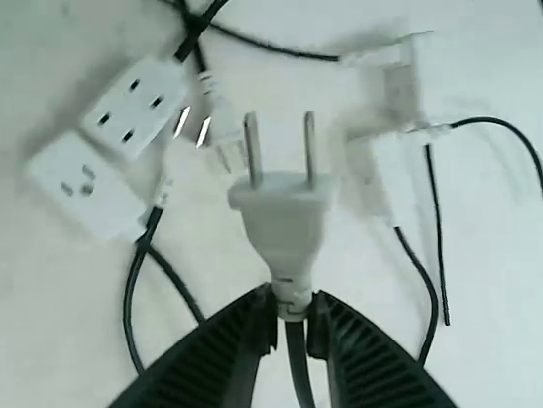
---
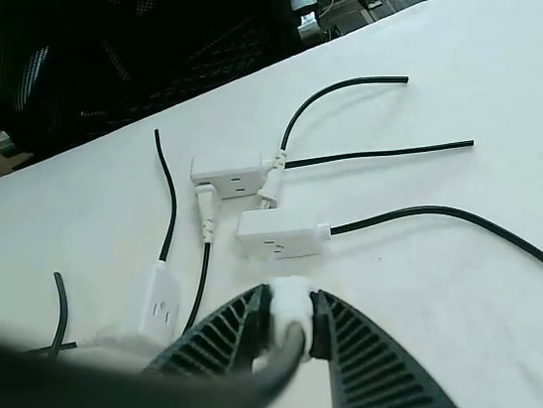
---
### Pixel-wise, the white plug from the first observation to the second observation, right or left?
Right.

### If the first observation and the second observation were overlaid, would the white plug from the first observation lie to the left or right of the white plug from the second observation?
Left.

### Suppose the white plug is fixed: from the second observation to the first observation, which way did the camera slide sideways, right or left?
Right.

